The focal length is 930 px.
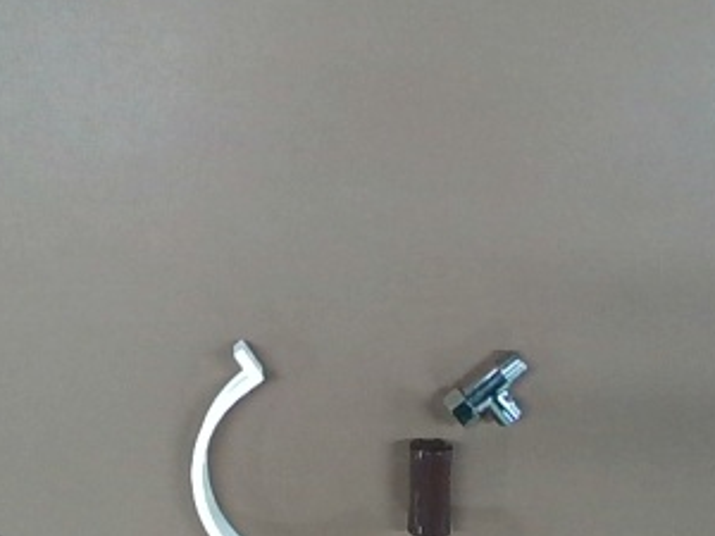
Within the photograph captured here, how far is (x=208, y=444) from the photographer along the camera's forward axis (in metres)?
0.620

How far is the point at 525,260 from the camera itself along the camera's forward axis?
625mm

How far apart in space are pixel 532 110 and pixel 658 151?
0.293 feet

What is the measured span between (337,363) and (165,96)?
21.2 centimetres

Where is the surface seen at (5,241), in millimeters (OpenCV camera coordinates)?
(-236, -18, 613)

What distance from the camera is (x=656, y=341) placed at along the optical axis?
634 mm

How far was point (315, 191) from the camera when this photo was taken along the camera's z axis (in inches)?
24.24

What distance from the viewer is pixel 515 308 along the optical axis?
2.063 ft

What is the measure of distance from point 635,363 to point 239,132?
310 millimetres

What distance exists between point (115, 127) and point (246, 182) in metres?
0.094

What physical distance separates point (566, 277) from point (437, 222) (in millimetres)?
95

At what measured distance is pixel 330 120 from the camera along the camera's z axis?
0.611m

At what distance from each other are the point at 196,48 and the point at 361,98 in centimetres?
11.3

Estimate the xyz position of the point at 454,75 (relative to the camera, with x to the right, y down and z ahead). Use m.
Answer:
(0.063, -0.128, 0.610)

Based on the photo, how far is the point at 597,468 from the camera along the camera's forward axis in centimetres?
64.3

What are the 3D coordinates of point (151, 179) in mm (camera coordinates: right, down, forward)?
(-138, -59, 612)

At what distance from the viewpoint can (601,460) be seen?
64.2cm

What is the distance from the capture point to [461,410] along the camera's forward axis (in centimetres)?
62.3
